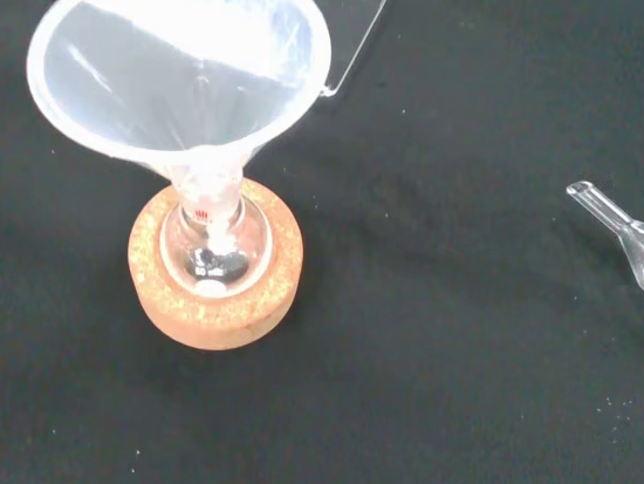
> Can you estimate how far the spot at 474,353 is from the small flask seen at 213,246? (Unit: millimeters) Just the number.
137
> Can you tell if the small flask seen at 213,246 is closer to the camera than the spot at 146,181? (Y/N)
Y
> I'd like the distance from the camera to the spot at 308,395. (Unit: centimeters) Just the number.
33.0
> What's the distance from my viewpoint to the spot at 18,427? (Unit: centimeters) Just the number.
30.9
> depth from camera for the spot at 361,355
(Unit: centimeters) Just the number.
34.1
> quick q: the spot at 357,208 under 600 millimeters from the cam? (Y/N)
Y
